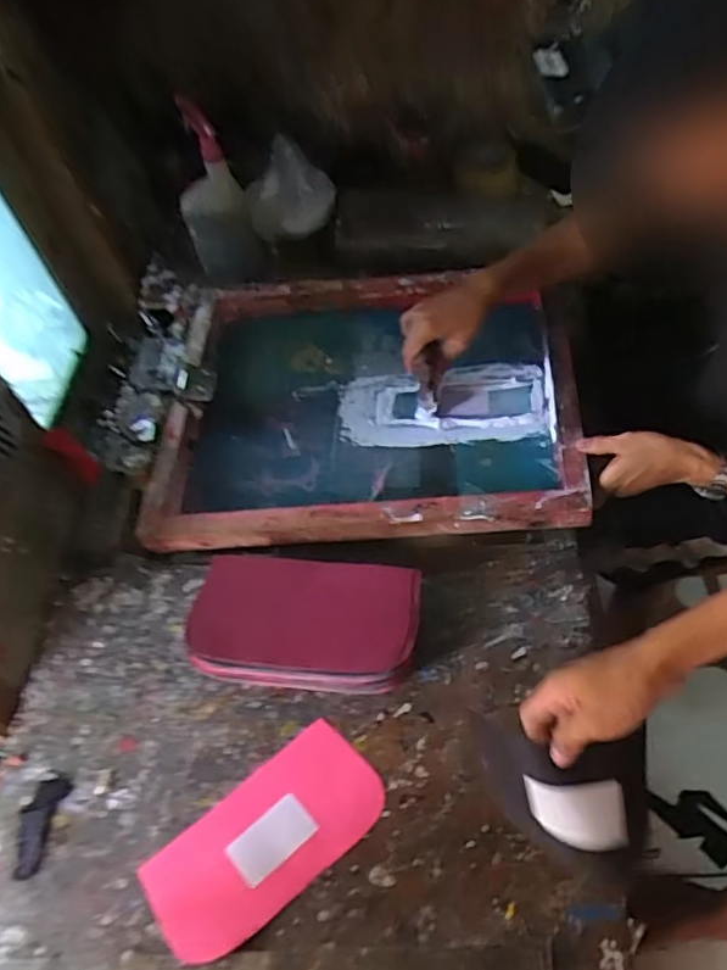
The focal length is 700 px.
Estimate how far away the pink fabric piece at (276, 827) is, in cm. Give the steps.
Edges: (162, 937), (370, 763)
True size ≈ 27.1 cm
Size in the image = √((370 − 162)² + (937 − 763)²) = 271 px
Distance from the camera = focal length × true size / size in the image = 700 × 27.1 / 271 = 70.0 cm
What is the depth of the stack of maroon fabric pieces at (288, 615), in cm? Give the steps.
Edges: (189, 612), (418, 632)
True size ≈ 25.7 cm
Size in the image = √((418 − 189)² + (632 − 612)²) = 230 px
Distance from the camera = focal length × true size / size in the image = 700 × 25.7 / 230 = 78.2 cm
